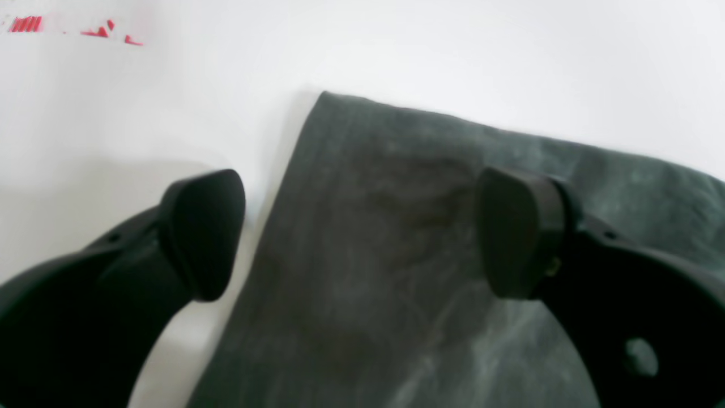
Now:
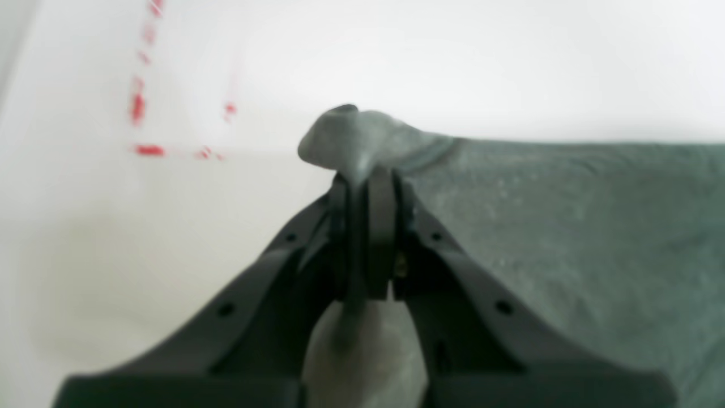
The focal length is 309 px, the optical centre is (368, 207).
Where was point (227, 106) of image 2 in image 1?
out of view
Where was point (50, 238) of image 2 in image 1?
out of view
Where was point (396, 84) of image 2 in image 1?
out of view
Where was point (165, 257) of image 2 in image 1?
[18, 202]
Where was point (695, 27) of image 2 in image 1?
out of view
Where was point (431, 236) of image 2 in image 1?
on the gripper
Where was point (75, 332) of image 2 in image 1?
out of view
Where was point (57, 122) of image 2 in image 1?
out of view
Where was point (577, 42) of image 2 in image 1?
out of view
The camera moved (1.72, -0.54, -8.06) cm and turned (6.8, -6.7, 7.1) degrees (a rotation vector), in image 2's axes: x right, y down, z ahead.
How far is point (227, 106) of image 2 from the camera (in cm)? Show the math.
Same point in image 1: out of view, so can't triangulate
Depth by eye ≈ 24.4 cm
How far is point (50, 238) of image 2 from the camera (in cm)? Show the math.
Same point in image 1: out of view, so can't triangulate
Depth by eye ≈ 23.9 cm
